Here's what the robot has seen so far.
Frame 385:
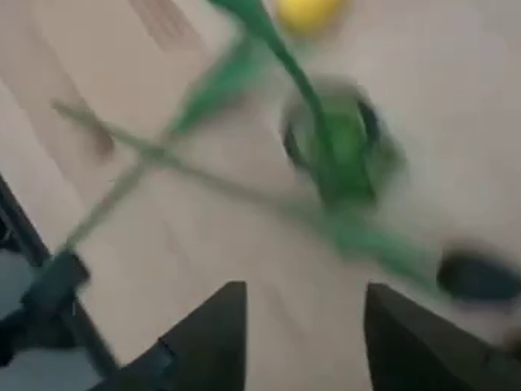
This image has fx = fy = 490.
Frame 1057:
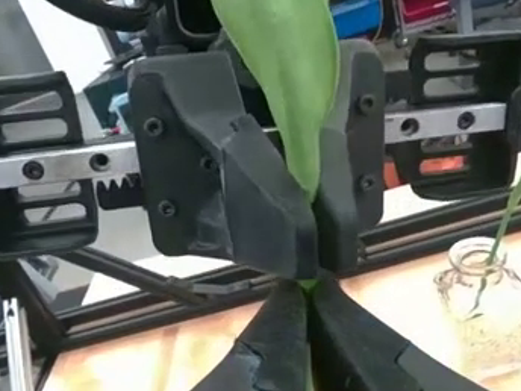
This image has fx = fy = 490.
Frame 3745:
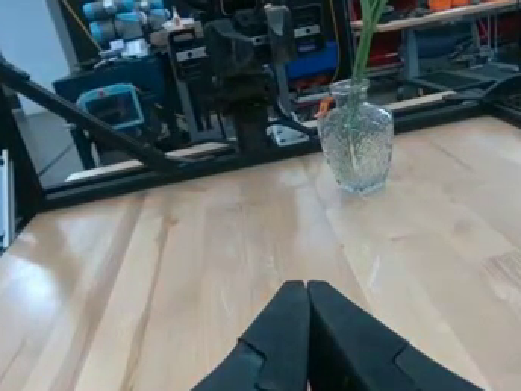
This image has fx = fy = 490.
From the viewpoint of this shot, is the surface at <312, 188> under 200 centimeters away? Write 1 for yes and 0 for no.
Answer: 1
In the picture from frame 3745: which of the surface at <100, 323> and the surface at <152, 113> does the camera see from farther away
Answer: the surface at <152, 113>
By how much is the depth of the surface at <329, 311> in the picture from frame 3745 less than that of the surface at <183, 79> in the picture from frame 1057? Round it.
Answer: 5 centimeters
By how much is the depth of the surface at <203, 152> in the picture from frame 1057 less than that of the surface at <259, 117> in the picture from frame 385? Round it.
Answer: 18 centimeters
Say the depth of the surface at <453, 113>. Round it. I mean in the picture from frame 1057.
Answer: about 17 centimeters
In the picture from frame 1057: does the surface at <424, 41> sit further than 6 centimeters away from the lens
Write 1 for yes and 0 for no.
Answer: 1
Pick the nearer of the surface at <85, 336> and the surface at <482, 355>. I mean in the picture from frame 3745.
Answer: the surface at <482, 355>
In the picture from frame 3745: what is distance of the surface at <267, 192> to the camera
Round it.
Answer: about 65 centimeters
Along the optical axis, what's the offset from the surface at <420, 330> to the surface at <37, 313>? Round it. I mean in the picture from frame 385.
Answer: about 28 centimeters
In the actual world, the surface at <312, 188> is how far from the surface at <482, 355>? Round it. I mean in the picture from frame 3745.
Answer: about 35 centimeters
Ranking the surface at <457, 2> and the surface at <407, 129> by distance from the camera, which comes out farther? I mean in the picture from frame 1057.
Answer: the surface at <457, 2>
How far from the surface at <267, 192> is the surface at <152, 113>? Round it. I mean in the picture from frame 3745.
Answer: about 237 centimeters
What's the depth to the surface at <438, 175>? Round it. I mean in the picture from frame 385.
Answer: about 30 centimeters
